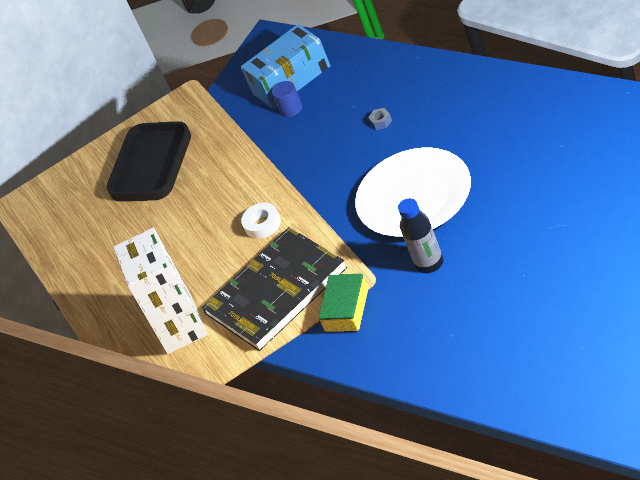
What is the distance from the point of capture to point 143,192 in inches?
118.00

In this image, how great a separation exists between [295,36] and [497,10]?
0.704 metres

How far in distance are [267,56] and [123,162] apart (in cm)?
31.3

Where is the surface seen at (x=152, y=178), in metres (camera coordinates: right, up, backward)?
(-0.288, 0.106, -3.039)

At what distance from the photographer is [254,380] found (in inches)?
149.12

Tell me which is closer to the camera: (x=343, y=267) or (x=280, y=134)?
(x=343, y=267)

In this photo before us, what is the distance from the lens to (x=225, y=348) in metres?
2.733

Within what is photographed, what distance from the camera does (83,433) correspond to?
92.74 inches

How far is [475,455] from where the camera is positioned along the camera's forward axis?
3489 mm

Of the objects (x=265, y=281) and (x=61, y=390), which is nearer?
(x=61, y=390)

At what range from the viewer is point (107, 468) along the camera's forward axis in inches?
95.03

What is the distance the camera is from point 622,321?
254.3cm

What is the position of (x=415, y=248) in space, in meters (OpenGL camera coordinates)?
(0.145, -0.013, -2.674)

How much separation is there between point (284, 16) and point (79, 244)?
1242mm

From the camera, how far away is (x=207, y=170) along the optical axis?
301.5 cm

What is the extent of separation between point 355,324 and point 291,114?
0.522 m

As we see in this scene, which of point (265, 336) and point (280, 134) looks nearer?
point (265, 336)
